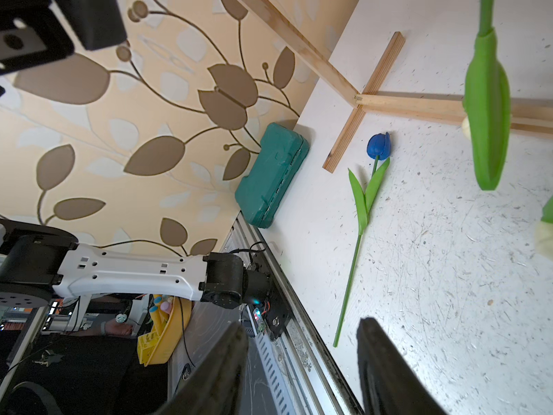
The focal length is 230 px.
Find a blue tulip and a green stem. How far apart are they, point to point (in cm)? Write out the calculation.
Blue tulip: at (378, 149), depth ≈ 37.2 cm
Green stem: at (348, 287), depth ≈ 36.1 cm
Gap in the image plane ≈ 20.9 cm
Depth gap = 37.2 − 36.1 = 1.1 cm
Straight-line distance = √(gap in the image plane² + depth gap²) = √(20.9² + 1.1²) = 20.9 cm
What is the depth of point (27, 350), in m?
0.582
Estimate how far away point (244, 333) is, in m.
0.102
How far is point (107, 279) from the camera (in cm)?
37.1
